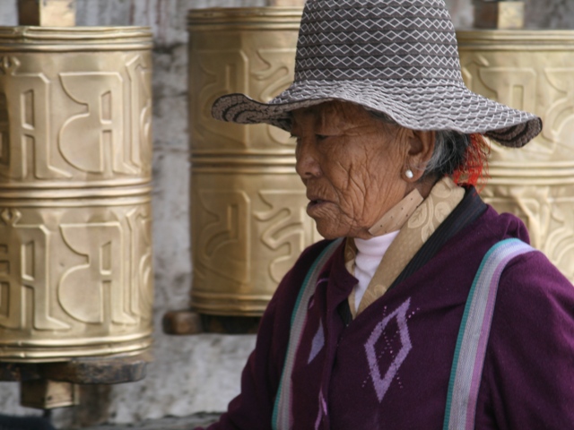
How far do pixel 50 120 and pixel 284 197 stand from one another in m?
1.05

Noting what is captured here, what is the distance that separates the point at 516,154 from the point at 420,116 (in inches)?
118

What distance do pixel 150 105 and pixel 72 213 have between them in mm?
553

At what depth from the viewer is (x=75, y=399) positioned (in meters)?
5.89

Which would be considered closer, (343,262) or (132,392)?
(343,262)

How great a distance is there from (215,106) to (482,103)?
2.15ft

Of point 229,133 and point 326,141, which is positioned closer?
point 326,141

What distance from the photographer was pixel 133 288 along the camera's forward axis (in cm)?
566

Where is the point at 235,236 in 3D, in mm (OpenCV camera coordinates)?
(-170, 69, 6151)

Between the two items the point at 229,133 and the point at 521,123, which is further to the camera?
the point at 229,133

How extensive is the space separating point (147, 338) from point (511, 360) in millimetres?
2900

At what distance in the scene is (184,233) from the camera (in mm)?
6474

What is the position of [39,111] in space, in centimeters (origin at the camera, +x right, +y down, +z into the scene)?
(-69, -29, 524)

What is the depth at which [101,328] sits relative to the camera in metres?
5.53

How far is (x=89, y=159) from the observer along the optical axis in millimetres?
5379

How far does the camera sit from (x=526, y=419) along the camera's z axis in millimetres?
3009

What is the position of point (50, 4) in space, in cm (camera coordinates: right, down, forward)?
(-68, -61, 536)

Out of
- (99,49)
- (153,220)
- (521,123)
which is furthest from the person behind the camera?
(153,220)

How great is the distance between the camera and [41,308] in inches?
212

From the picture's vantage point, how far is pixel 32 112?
5253 millimetres

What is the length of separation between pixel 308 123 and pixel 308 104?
235 millimetres

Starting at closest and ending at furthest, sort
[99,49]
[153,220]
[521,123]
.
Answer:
1. [521,123]
2. [99,49]
3. [153,220]

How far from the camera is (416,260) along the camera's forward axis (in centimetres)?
334
